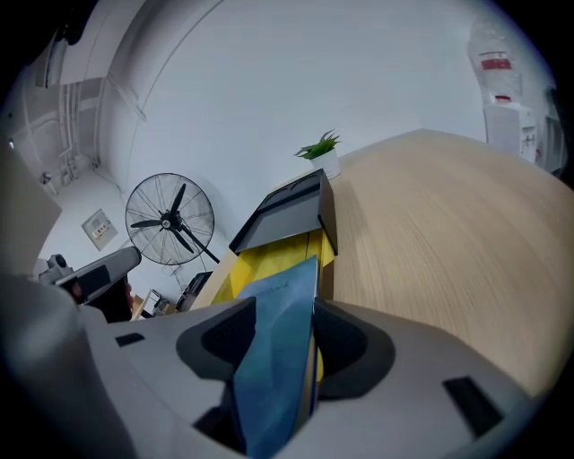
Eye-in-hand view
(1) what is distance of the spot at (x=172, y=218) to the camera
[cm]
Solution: about 88.5 cm
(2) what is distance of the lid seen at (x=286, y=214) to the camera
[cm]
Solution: about 28.3 cm
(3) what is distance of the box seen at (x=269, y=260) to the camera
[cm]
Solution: about 28.9 cm
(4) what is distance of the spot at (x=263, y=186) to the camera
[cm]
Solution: about 92.1 cm
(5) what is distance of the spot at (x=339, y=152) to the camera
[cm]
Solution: about 67.3 cm
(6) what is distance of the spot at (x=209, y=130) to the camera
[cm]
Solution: about 71.7 cm
